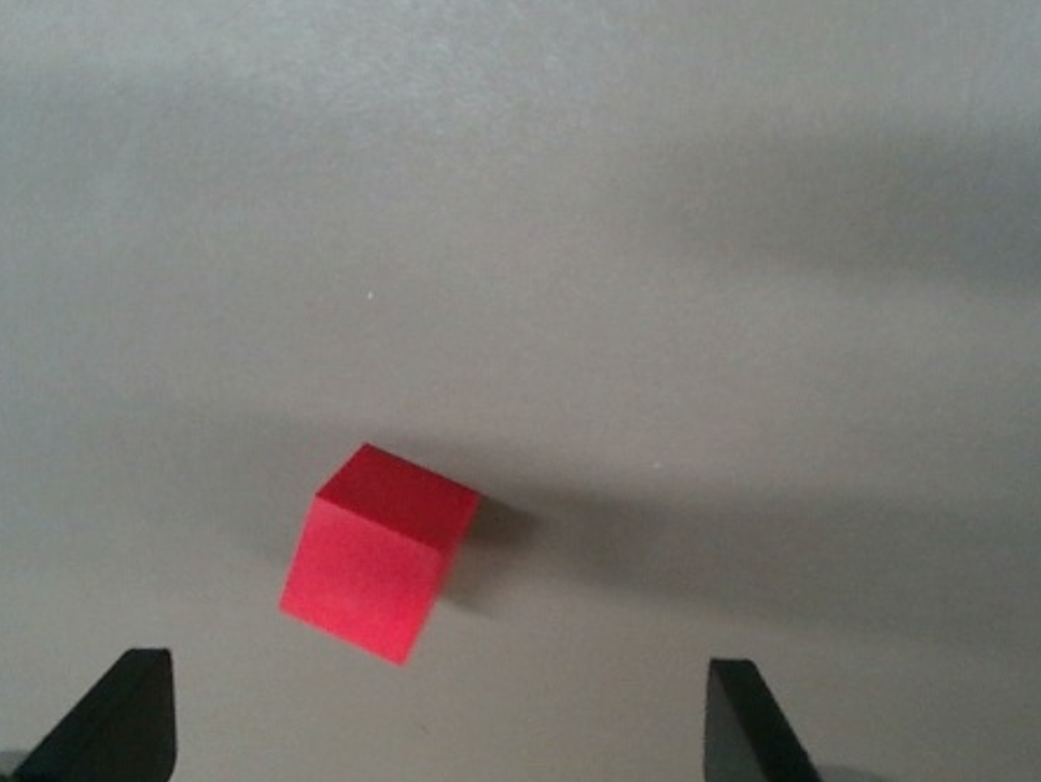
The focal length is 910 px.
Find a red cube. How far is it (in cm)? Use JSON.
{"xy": [376, 552], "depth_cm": 22.2}
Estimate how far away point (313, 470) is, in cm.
25.5
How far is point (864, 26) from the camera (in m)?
0.192
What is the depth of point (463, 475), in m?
0.245
